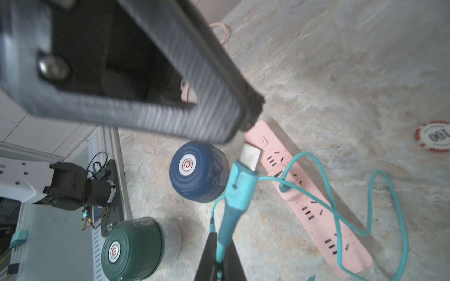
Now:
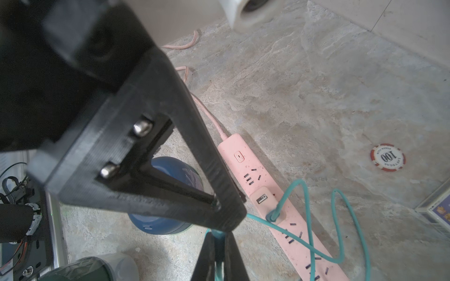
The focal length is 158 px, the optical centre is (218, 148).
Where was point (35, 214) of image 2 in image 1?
[112, 188]
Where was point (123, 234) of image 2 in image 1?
[169, 206]
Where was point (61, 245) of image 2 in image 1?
[128, 211]
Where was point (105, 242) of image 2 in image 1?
[157, 211]
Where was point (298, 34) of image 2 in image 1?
[331, 12]
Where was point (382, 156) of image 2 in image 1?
[431, 135]
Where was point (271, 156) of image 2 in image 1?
[297, 140]
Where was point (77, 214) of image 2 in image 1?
[138, 190]
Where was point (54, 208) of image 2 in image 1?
[123, 184]
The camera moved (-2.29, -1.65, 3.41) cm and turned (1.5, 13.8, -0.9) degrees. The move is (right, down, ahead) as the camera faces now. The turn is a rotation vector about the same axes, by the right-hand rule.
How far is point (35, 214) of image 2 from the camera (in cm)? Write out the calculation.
Match in image 1: (112, 188)
Lens distortion: small, but non-square pixels can throw off triangulation
Depth by eye ≈ 31.4 cm
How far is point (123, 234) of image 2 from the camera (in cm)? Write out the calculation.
Match in image 1: (169, 206)
Lens distortion: small, but non-square pixels can throw off triangulation
Depth by eye ≈ 28.2 cm
